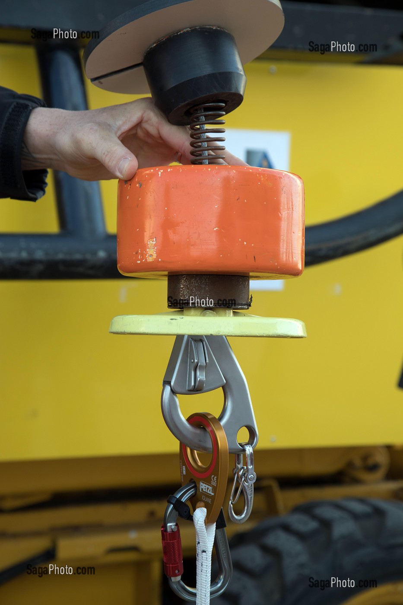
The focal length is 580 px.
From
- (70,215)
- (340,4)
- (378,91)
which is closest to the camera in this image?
(70,215)

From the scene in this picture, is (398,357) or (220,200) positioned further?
(398,357)

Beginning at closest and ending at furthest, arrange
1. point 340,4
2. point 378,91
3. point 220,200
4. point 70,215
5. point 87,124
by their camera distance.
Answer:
point 220,200 < point 87,124 < point 70,215 < point 378,91 < point 340,4

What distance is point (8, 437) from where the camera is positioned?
3.93 ft

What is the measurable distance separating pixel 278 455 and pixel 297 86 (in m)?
0.93

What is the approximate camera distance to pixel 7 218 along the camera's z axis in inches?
46.3

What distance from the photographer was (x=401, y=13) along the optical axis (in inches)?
51.3

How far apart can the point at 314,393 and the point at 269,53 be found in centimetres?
75

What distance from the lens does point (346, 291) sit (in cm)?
132

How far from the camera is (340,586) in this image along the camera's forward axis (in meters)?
1.32

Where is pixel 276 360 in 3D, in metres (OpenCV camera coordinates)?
(0.17, 0.13, 1.30)

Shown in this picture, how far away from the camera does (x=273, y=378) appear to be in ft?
4.27

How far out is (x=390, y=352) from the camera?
1.34 metres

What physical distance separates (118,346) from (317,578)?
68cm

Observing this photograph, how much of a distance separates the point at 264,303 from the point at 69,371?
1.45 ft

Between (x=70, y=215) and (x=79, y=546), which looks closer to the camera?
(x=70, y=215)

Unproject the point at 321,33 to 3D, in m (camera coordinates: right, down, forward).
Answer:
(0.25, -0.57, 1.23)

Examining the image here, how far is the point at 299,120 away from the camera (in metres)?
1.29

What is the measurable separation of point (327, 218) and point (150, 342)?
48 cm

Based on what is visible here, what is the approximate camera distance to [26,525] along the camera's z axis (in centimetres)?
148

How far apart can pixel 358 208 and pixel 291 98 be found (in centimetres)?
29

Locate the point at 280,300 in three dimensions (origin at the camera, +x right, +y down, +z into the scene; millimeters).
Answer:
(174, -3, 1292)
